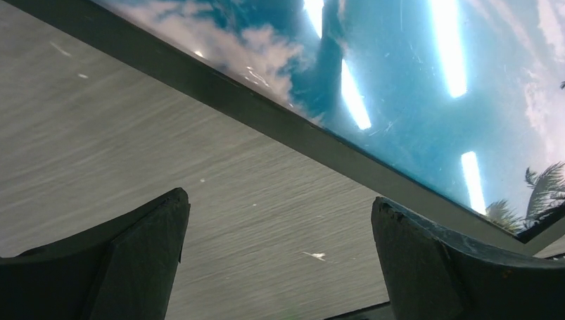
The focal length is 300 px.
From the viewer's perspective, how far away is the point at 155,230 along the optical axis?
0.109 metres

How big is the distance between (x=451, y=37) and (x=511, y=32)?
0.037 metres

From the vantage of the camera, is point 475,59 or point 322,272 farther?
point 322,272

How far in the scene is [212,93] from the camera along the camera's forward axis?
191 millimetres

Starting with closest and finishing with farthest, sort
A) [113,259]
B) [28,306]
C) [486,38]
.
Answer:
[28,306] → [113,259] → [486,38]

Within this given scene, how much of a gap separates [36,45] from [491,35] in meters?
0.270

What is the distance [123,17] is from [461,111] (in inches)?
8.52

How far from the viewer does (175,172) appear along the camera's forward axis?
0.755ft

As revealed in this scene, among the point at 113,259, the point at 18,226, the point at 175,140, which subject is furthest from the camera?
the point at 18,226

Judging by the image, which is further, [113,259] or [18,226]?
[18,226]

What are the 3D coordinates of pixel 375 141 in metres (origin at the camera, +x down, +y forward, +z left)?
(-0.013, 0.209, -0.064)

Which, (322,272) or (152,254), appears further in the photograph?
(322,272)

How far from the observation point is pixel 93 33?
0.176 metres

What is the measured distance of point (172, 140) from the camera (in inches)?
8.50

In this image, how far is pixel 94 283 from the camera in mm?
74

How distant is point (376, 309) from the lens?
325 mm

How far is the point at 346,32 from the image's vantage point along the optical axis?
173 millimetres

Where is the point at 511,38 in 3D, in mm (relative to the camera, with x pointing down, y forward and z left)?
(-72, 178, -136)

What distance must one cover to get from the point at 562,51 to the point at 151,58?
0.250 m

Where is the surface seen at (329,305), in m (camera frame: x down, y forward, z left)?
(0.155, 0.320, -0.050)

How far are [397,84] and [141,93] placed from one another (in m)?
0.164

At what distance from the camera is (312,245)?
27.3 cm

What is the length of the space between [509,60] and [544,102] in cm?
4.4
